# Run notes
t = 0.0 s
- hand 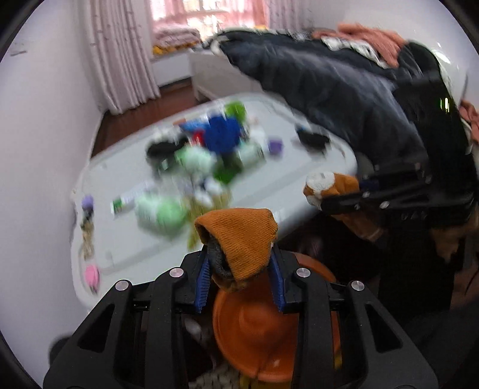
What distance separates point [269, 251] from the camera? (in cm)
The depth of point [269, 251] is 10.2 cm.
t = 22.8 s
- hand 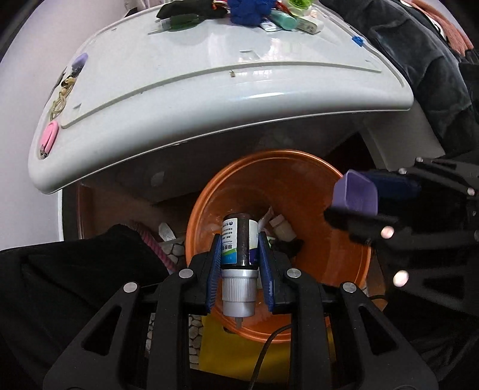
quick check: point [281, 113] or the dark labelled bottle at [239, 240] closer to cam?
In the comparison between point [281, 113] and the dark labelled bottle at [239, 240], the closer to the camera is the dark labelled bottle at [239, 240].
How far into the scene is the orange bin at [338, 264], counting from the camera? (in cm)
Judging by eye, the orange bin at [338, 264] is 24.0 cm from the camera.
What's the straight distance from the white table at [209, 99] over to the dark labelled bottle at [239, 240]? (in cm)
The real-world distance between the white table at [209, 99] and the dark labelled bottle at [239, 240] is approximately 12.1 cm.
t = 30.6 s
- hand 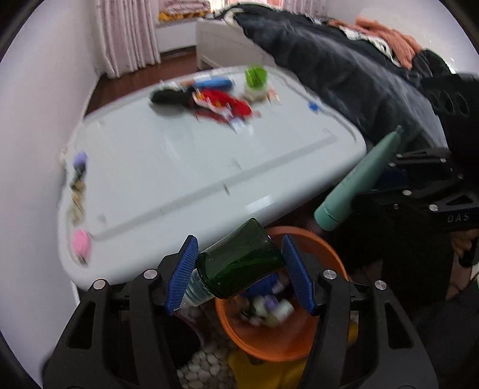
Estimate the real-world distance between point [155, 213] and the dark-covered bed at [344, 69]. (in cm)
The 3D distance between point [155, 213] and the dark-covered bed at [344, 69] comes to 51.6 cm.
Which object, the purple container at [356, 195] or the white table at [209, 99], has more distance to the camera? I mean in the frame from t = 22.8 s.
Comparing the white table at [209, 99] and the purple container at [356, 195], the more distant object is the white table.
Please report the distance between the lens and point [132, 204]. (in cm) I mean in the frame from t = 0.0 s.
The distance from the camera to point [132, 204] is 31.4 cm.
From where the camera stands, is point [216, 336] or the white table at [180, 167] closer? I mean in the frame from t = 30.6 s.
Of point [216, 336] and the white table at [180, 167], the camera is closer to the white table at [180, 167].
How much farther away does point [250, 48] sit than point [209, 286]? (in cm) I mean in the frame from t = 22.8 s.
Compared with point [209, 286], point [250, 48] is farther from the lens by 10.1 cm.
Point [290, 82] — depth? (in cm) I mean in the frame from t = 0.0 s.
The distance between the camera and point [290, 82] comes out to 47.8 cm.
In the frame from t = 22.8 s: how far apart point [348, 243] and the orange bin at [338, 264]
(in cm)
The Euclidean distance from point [348, 243] to the orange bin at [338, 264] measures 3.7 cm.
